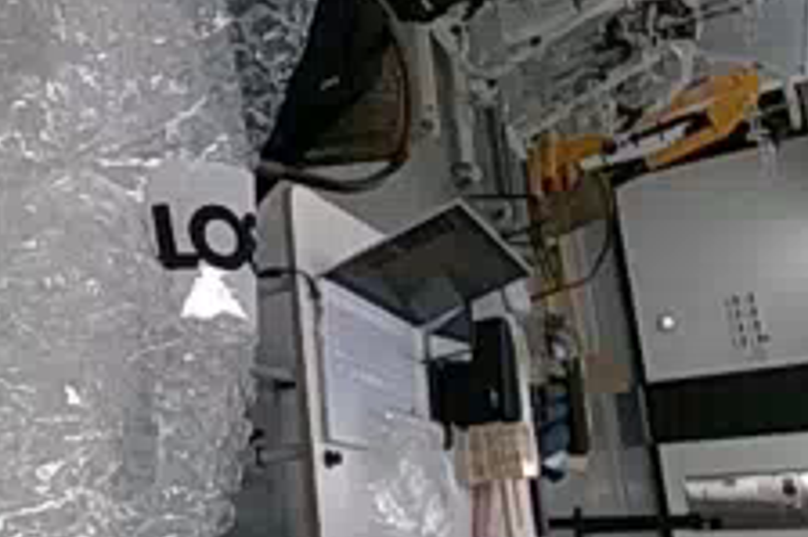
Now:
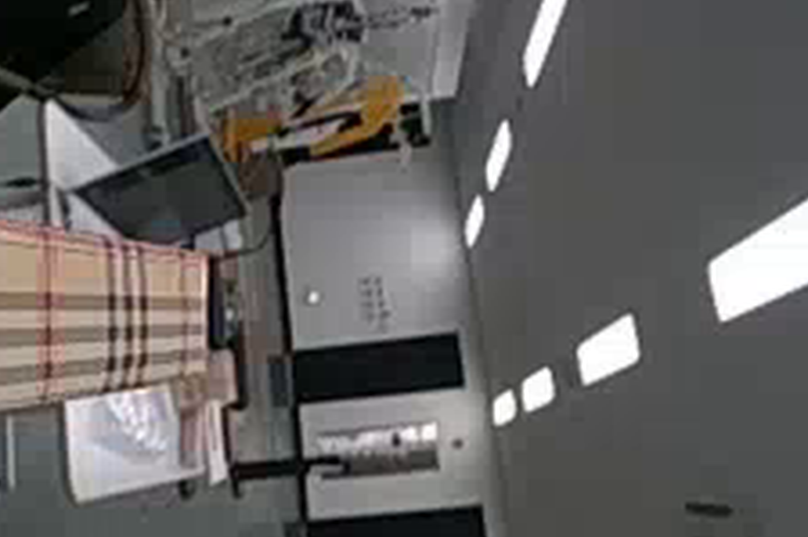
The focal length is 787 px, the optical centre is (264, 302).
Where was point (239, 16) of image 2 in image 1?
[549, 33]
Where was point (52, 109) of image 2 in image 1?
[301, 194]
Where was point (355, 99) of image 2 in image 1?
[699, 98]
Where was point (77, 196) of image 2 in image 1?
[328, 279]
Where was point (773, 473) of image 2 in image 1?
out of view
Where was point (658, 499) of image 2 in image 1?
out of view
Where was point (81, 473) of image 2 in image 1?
out of view
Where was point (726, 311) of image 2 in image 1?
out of view
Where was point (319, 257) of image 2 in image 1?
[671, 278]
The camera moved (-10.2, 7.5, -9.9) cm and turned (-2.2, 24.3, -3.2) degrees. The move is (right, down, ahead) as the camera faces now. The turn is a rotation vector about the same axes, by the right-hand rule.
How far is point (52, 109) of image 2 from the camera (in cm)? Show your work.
In image 1: (301, 194)
Lens distortion: small
With the camera's turn undone = (301, 194) rotated by (2.2, -24.3, 3.2) degrees = (-41, 146)
Shift in x = -41 - 52 = -93 px
Pixels from centre = -41 - 264 = -305 px
Depth = (focal length × move right - pixels from centre × move ahead) / shift = (787 × (-10.2) - (-305) × (-9.9)) / (-93) = (-8027.4 - 3019.5) / (-93) = -11046.9 / (-93) = 118.8 cm
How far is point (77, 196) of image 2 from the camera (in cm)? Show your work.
In image 1: (328, 279)
Lens distortion: small
With the camera's turn undone = (328, 279) rotated by (2.2, -24.3, 3.2) degrees = (-15, 240)
Shift in x = -15 - 77 = -92 px
Pixels from centre = -15 - 264 = -279 px
Depth = (focal length × move right - pixels from centre × move ahead) / shift = (787 × (-10.2) - (-279) × (-9.9)) / (-92) = (-8027.4 - 2762.1) / (-92) = -10789.5 / (-92) = 117.3 cm
